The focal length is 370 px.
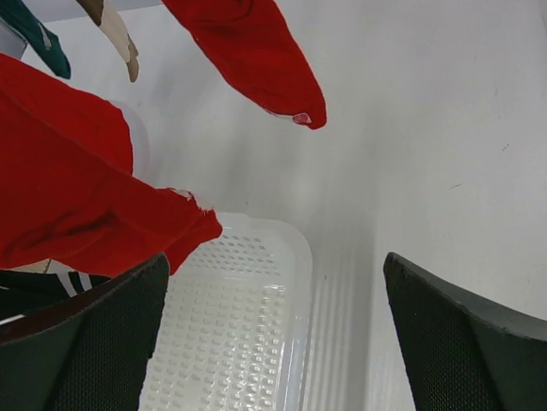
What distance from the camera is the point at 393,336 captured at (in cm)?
34.1

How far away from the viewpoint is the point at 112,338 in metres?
0.099

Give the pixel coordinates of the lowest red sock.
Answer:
[65, 189]

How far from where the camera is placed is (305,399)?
1.129ft

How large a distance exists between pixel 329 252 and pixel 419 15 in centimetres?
32.1

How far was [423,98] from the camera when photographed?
1.367 ft

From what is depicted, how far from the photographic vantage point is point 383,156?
0.407 m

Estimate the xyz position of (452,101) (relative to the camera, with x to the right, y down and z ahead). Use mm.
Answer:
(199, -116, 405)

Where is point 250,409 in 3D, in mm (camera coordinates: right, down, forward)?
(-22, 198, 353)

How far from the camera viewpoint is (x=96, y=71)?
0.623 meters

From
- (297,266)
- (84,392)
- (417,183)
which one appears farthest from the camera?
(417,183)

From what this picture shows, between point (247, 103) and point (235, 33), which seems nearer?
point (235, 33)

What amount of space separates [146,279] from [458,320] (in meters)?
0.095

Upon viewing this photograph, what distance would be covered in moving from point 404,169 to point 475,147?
0.075 metres

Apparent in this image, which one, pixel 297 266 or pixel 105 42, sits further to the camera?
pixel 105 42

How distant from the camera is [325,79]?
18.45 inches

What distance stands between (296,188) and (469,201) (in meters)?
0.182

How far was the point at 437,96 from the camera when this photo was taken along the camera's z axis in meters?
0.412
